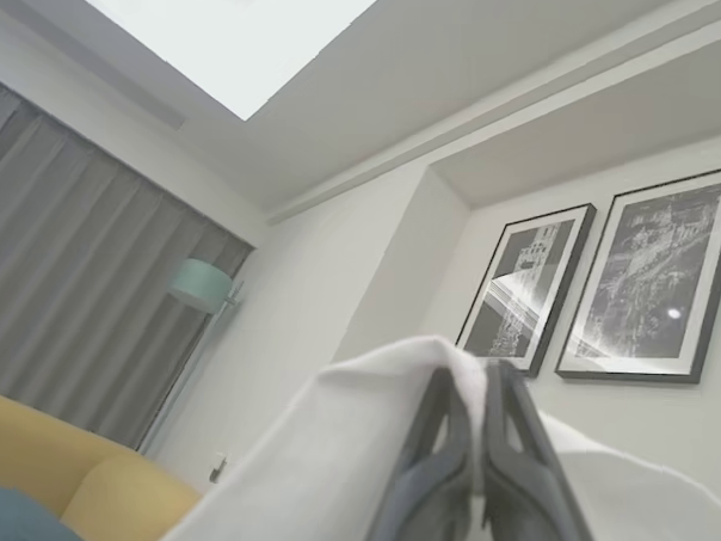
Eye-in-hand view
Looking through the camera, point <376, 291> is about 223 centimetres away.
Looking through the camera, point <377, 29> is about 228 centimetres away.
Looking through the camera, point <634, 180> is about 177 centimetres away.
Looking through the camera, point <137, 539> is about 163 centimetres away.
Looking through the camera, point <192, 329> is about 384 centimetres away.
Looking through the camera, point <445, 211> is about 244 centimetres away.
